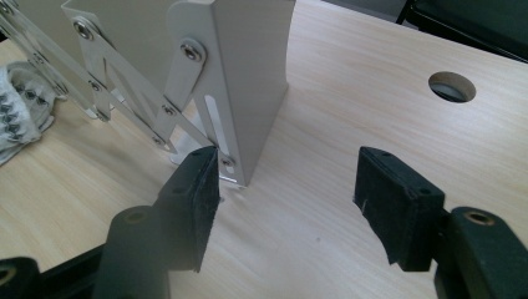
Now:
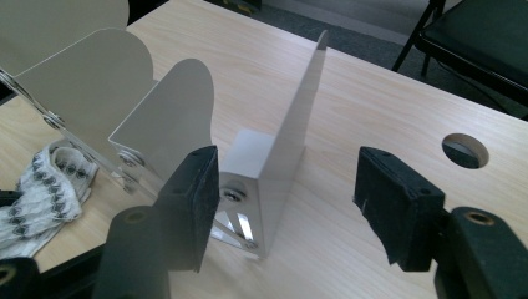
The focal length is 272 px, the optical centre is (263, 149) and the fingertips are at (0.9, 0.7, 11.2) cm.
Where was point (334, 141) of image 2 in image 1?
[319, 81]
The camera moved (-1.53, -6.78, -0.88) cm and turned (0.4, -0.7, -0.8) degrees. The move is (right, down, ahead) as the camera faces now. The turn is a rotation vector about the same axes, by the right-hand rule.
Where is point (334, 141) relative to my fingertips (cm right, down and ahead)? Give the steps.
In image 1: (319, 81)
Lens distortion: small
With the camera's turn undone = (319, 81) rotated by (-0.4, 0.7, 0.8) degrees = (323, 84)
Parallax in y = 84 − 141 = -57 px
Pixels from centre = 84 − 149 = -65 px
Depth = (focal length × move down − pixels from centre × move ahead) ÷ parallax = (272 × (-6.78) − (-65) × (-0.88)) ÷ (-57) = (-1844.16 − 57.2) ÷ (-57) = -1901.36 ÷ (-57) = 33.4 cm
Right of the camera = (x − centre x) × depth ÷ focal length = (334 − 263) × 33.4 ÷ 272 = 8.7 cm
Down from the camera = (y − centre y) × depth ÷ focal length = (141 − 149) × 33.4 ÷ 272 = -1.0 cm
Offset = (right, down, depth) − fingertips = (8.7, -1.0, 33.4) − (0.9, 0.7, 11.2) = (7.8, -1.7, 22.2) cm
Between the fingers? no
